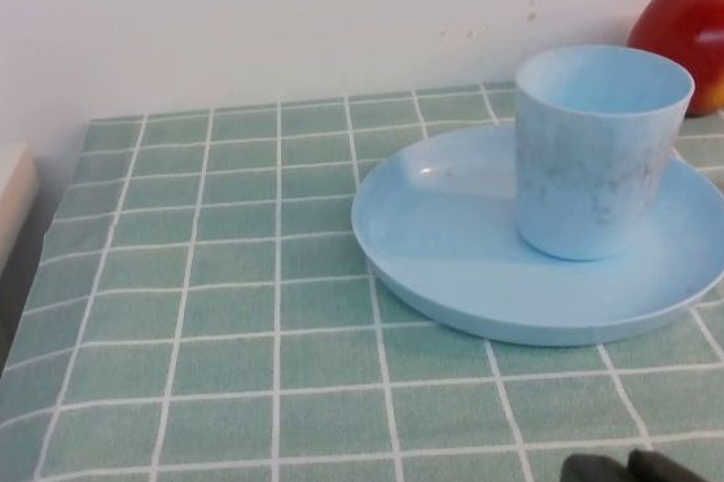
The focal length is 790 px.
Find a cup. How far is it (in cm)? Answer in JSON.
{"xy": [600, 148], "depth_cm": 29.8}
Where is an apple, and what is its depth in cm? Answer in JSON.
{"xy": [689, 45], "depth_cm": 39.5}
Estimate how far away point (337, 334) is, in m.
0.307
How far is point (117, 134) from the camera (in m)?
0.457
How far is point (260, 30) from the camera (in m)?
0.449
